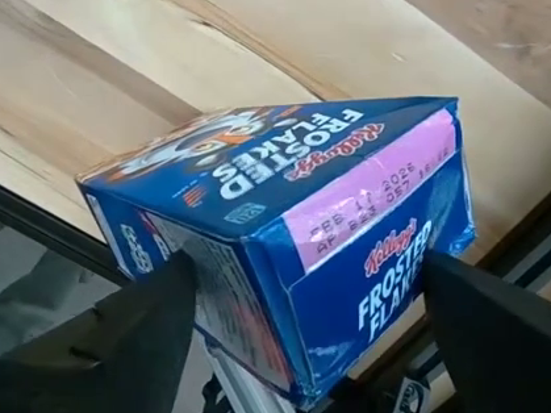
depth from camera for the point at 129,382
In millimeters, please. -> Maybe 68 mm.
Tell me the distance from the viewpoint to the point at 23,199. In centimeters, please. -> Roughly 23.3 cm from the viewpoint.
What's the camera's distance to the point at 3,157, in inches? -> About 8.7 in.
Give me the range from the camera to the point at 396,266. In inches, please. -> It's roughly 3.8 in from the lens.
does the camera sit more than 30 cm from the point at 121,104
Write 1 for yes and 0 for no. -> 0
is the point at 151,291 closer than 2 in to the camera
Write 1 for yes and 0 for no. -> 0
